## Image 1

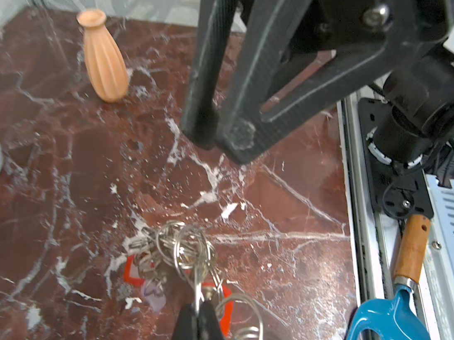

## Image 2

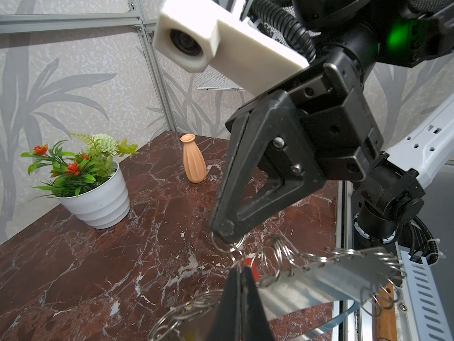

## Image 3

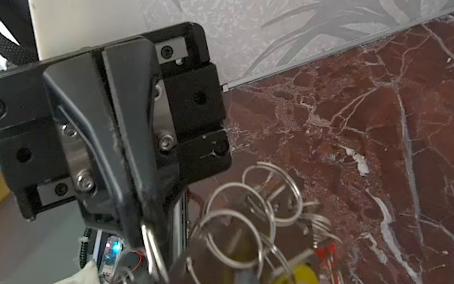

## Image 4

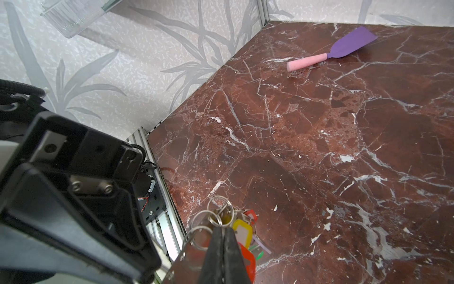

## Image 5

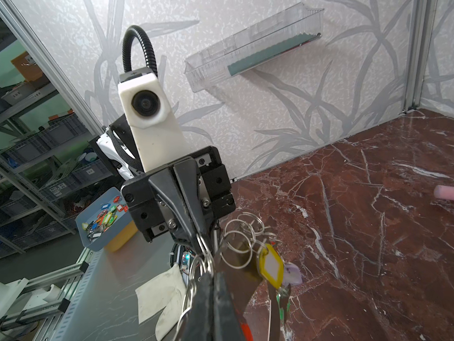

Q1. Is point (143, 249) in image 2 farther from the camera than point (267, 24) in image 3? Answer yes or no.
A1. No.

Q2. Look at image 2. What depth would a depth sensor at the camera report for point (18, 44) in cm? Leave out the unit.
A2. 47.8

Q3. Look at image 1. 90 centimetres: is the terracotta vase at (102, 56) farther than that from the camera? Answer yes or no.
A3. No.

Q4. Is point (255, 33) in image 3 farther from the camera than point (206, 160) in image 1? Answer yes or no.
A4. Yes.

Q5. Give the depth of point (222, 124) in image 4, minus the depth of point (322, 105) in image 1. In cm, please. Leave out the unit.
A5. 39.4

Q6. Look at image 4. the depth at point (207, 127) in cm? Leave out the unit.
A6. 51.4

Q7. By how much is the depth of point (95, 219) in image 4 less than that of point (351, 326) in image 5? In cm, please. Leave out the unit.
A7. 24.5

